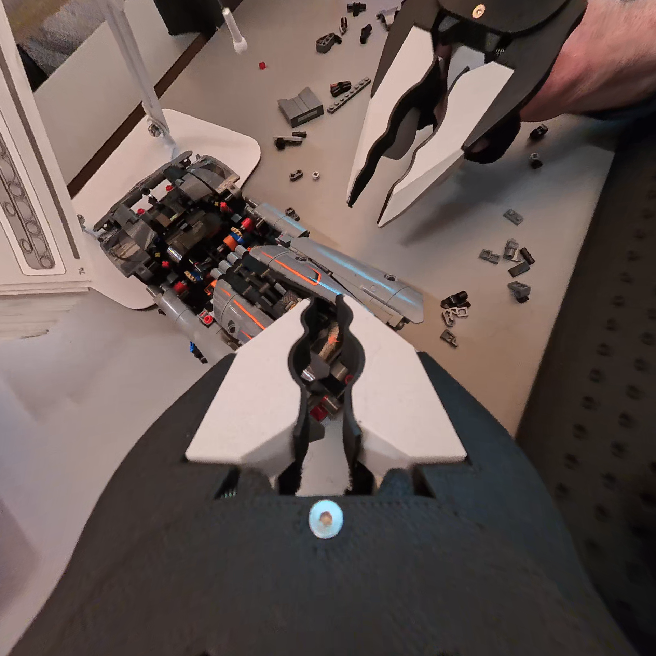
Checking the spot at pixel <182, 16> against the spot at pixel <551, 228>, the one with less depth is the spot at pixel <551, 228>.
Going straight from the spot at pixel <615, 422> to the table at <461, 199> covers 21.7 cm.
Between the table at <461, 199> and the spot at pixel <243, 97>, the one closer to the camera is the table at <461, 199>.
Seen from the camera, the spot at pixel <615, 422> lies at a depth of 18.7 cm.
The camera is separated from the spot at pixel <655, 198> by 22.9 cm.
The spot at pixel <581, 264> and the spot at pixel <199, 329> differ in depth, and the closer of them is the spot at pixel <199, 329>.
